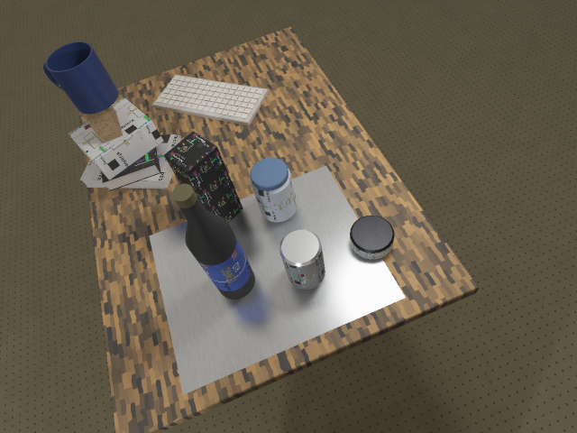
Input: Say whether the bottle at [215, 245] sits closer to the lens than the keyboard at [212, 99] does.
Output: Yes
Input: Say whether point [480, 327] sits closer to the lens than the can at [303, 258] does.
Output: No
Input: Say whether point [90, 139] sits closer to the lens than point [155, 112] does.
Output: Yes
